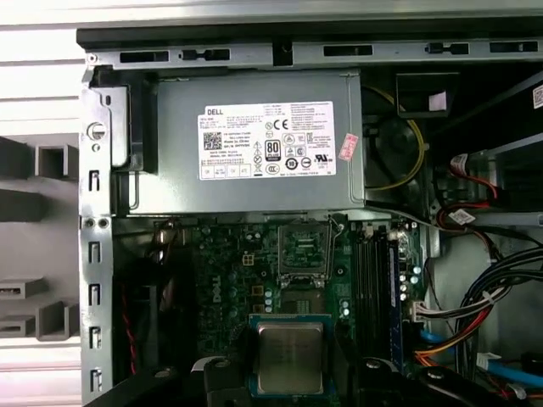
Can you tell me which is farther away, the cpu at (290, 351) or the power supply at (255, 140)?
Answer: the power supply
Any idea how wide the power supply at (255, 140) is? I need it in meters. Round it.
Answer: 0.11 m
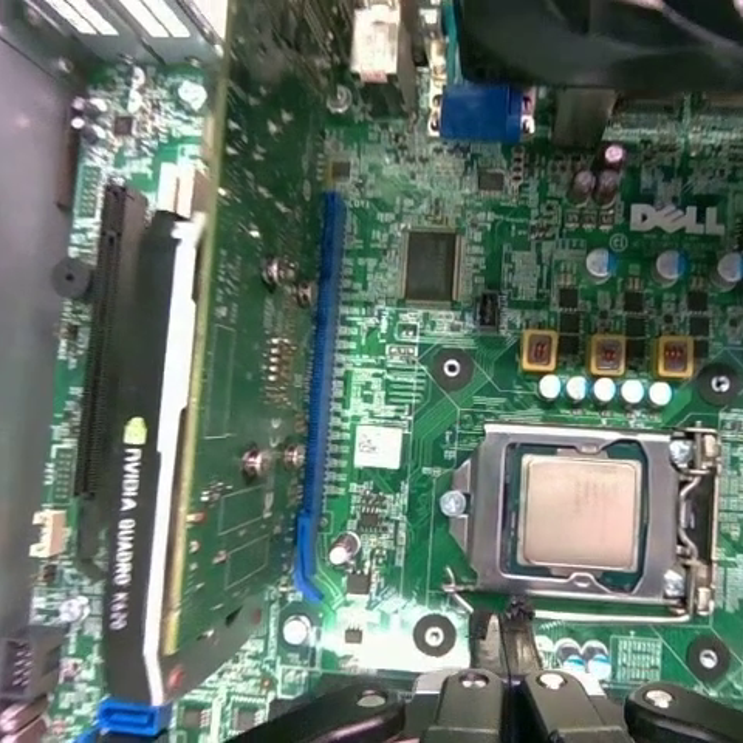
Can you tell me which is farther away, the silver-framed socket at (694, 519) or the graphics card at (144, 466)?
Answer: the silver-framed socket
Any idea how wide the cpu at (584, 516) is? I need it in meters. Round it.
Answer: 0.03 m
